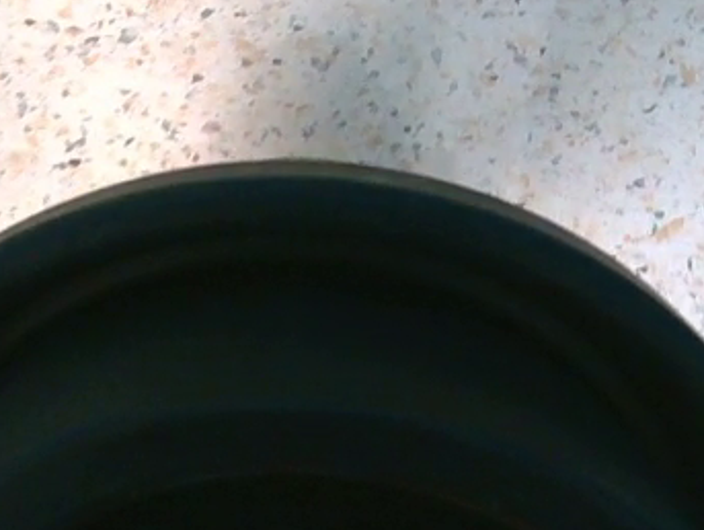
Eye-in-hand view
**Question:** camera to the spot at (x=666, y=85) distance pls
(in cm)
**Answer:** Approximately 20.3 cm.

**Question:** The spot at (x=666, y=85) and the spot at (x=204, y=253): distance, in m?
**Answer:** Approximately 0.169 m.

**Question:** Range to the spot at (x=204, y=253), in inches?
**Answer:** Approximately 2.6 in.

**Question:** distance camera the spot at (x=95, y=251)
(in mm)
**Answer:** Approximately 63 mm.

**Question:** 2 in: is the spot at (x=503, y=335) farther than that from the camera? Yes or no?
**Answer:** Yes.

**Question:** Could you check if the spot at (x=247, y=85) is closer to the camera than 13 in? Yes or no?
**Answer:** Yes.

